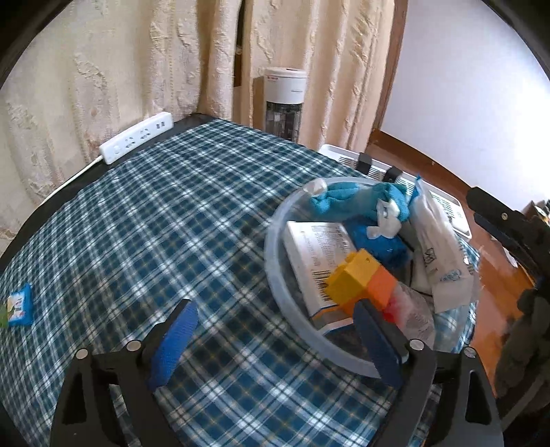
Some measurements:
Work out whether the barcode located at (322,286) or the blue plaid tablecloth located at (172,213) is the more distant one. blue plaid tablecloth
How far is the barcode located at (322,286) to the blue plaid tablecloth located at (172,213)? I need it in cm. 19.5
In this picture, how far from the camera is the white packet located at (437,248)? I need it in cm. 15.3
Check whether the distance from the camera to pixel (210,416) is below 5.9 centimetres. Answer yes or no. no
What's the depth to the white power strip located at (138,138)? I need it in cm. 35.2
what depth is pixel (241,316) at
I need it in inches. 6.7
